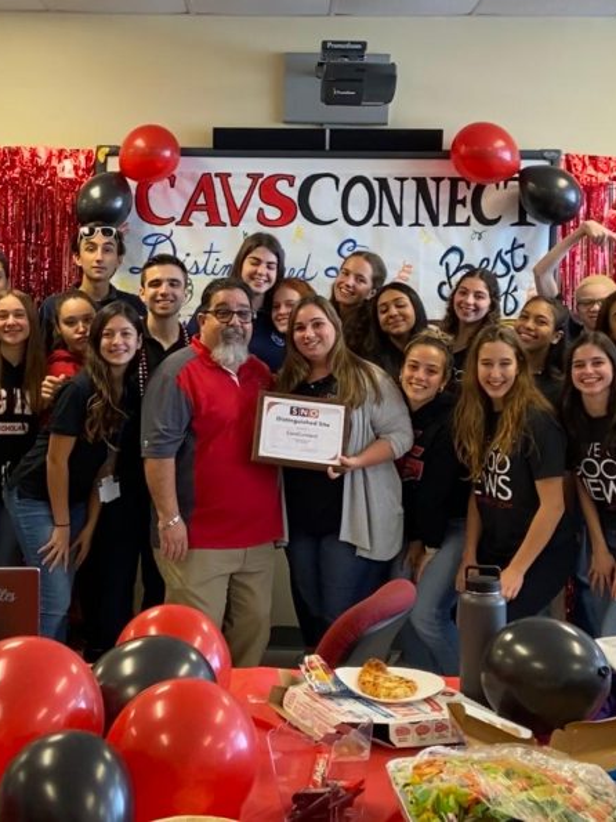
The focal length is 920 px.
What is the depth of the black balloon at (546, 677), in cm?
157.5
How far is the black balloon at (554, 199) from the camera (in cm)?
449.6
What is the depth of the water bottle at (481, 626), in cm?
182.1
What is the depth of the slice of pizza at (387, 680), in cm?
185.4
